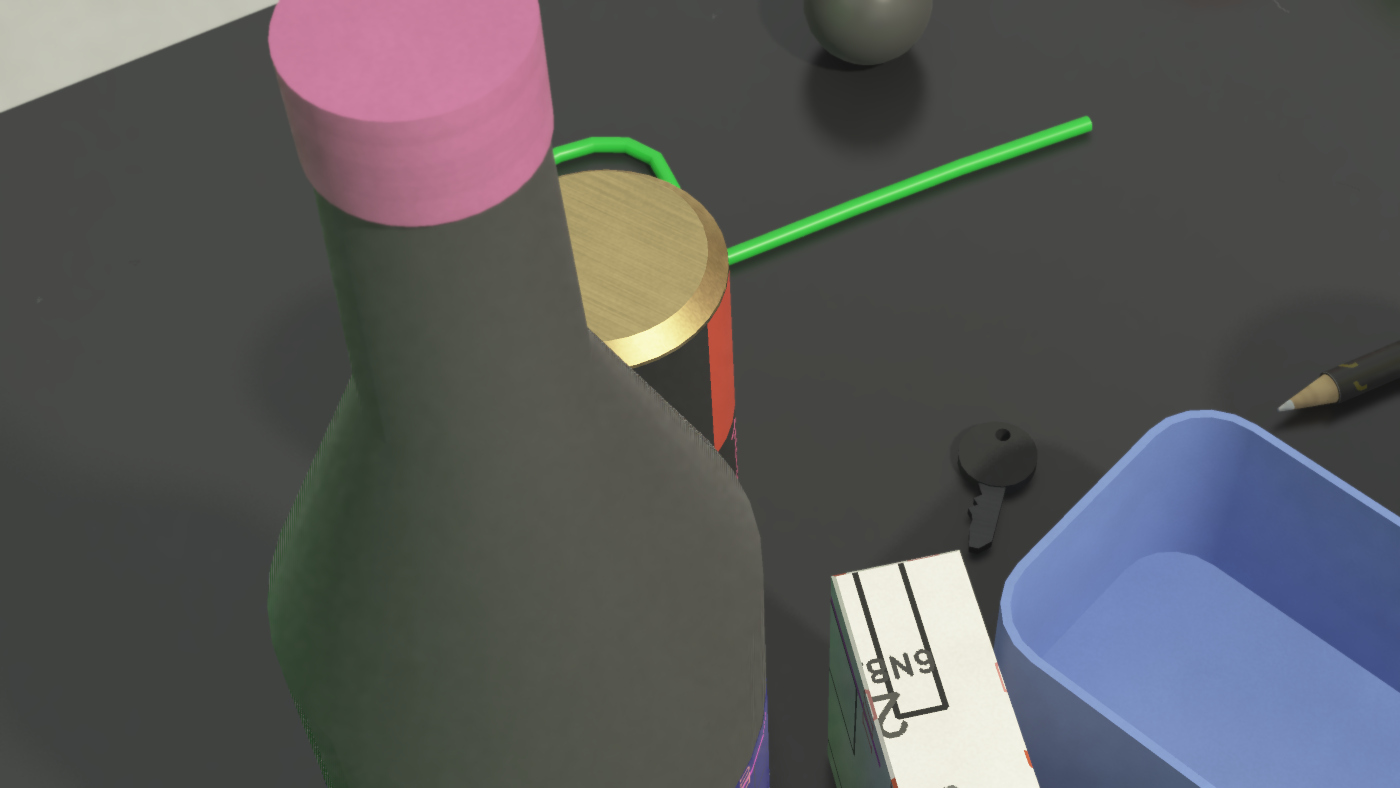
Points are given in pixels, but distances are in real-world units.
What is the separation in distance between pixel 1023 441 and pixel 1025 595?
8.5cm

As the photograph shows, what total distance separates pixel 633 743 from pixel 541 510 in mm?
43

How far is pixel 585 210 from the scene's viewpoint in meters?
0.444

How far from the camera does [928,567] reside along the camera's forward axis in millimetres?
450

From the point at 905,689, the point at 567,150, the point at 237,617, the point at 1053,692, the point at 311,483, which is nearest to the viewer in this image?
the point at 311,483

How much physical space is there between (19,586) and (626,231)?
212 mm

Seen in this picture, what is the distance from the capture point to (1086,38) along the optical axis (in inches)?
25.80

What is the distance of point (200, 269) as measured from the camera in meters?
0.614

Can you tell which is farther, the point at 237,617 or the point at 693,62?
the point at 693,62

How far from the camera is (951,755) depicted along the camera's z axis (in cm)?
42.4

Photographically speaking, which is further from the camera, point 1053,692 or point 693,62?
point 693,62

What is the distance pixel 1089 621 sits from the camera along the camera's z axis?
53.2cm

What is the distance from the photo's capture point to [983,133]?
634 millimetres

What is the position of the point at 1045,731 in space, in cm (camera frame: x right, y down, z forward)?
(7.6, 7.4, 47.7)

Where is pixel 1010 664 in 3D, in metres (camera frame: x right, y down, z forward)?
(0.067, 0.059, 0.470)

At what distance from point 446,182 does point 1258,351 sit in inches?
15.26

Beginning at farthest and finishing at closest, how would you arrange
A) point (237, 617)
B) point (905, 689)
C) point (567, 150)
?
point (567, 150), point (237, 617), point (905, 689)

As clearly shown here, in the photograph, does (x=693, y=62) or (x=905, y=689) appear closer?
(x=905, y=689)

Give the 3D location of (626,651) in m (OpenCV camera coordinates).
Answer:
(-0.010, 0.036, 0.303)

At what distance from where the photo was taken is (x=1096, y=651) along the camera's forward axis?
52.7 centimetres

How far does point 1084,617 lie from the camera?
0.533 meters

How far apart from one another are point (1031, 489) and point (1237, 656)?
0.069 meters

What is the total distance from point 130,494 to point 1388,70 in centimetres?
38.2
